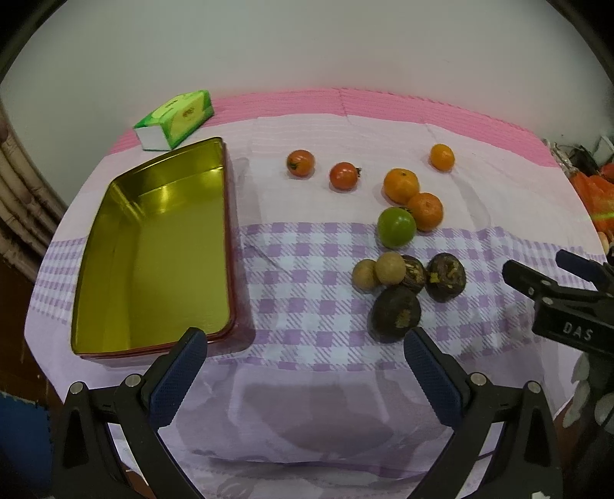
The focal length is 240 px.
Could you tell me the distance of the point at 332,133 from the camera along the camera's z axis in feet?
1.033

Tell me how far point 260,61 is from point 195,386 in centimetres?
56.5

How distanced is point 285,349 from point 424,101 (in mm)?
556

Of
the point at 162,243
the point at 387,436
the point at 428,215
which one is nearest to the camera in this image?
the point at 387,436

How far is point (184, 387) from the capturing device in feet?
0.251

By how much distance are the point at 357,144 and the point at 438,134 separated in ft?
0.539

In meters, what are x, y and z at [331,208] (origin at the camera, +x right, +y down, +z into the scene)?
(0.027, -0.054, 0.239)

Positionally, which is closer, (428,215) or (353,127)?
(428,215)

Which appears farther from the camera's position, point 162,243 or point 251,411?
point 162,243

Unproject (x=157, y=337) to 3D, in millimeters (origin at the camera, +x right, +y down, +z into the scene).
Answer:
(-134, 69, 176)

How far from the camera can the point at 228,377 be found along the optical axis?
6.29 inches

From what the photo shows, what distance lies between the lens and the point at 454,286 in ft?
0.555

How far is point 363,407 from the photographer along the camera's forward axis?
146 millimetres

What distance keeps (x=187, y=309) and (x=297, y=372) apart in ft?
0.361

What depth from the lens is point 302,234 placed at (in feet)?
0.728

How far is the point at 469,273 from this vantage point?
0.193m

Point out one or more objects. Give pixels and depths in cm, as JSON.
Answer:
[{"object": "open tin box", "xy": [153, 250], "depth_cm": 22.3}, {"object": "green tissue pack", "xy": [177, 119], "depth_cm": 30.5}, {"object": "single small orange", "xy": [441, 157], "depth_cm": 25.3}, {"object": "green fruit", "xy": [396, 227], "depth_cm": 18.9}]

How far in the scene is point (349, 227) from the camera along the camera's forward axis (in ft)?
0.734
